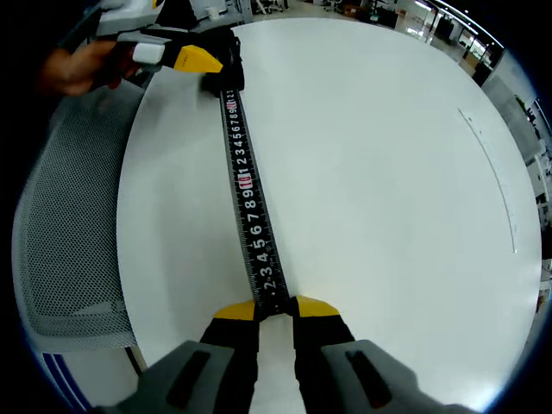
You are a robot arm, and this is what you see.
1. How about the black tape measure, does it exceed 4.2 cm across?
Nope.
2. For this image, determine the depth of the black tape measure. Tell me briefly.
Around 11.9 cm.
